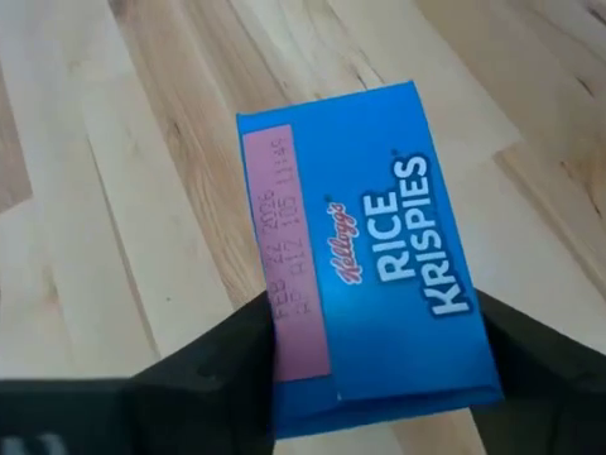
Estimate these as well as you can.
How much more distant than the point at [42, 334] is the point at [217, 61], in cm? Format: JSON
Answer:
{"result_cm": 3.8}
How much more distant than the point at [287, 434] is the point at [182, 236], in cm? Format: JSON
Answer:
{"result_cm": 15.1}
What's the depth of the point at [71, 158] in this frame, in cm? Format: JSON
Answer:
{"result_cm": 26.4}
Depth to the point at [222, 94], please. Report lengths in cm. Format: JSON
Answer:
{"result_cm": 25.7}
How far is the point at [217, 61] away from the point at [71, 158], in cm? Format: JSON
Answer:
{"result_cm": 11.0}
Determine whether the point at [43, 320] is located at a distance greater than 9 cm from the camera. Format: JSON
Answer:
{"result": true}
